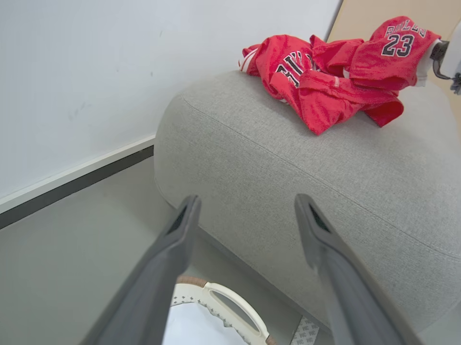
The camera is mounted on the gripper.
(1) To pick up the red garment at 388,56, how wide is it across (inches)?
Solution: 3.4 in
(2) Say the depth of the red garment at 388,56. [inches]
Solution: 13.2 in
